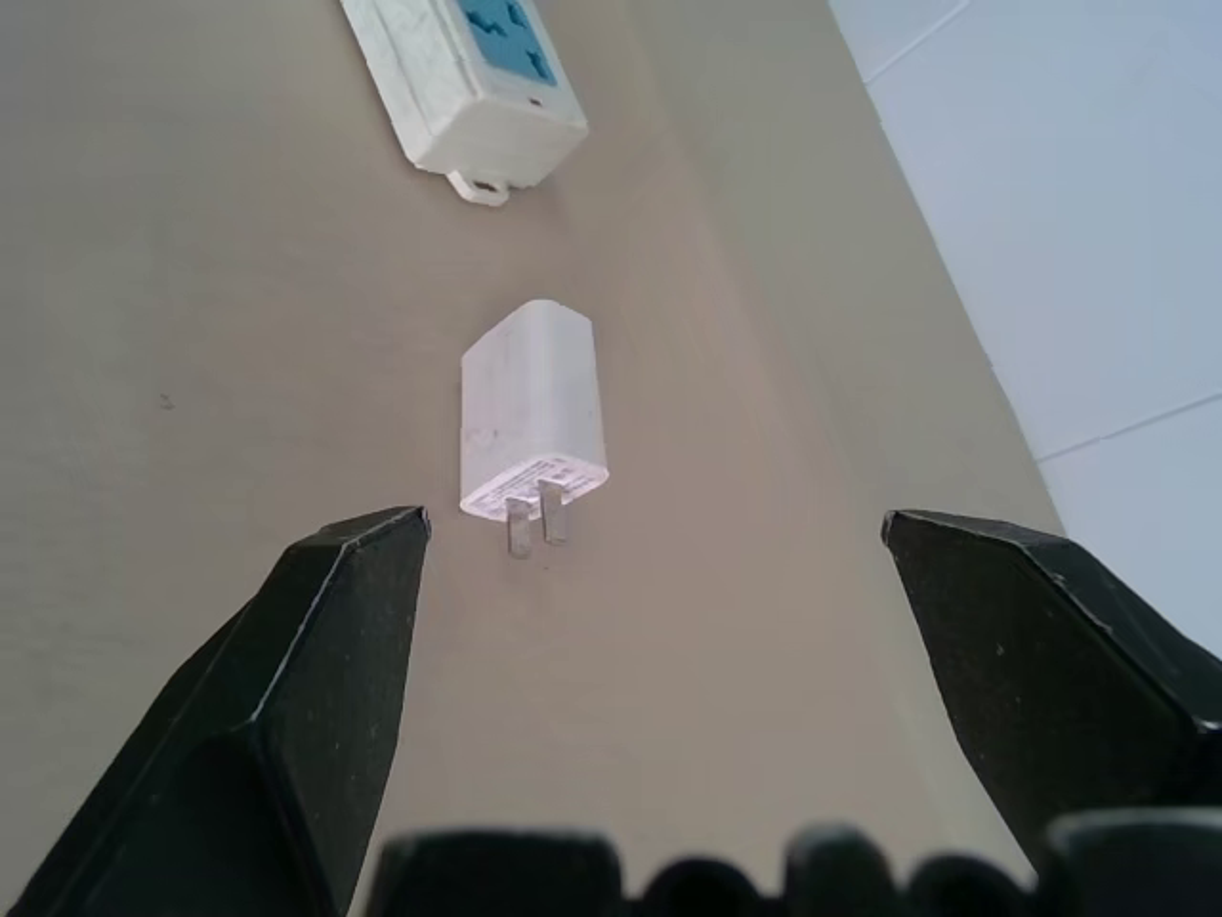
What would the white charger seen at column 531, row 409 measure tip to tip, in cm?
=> 5.7 centimeters end to end.
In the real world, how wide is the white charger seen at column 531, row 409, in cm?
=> Maybe 3.7 centimeters.
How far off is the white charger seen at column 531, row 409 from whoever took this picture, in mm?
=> That's 185 millimeters.
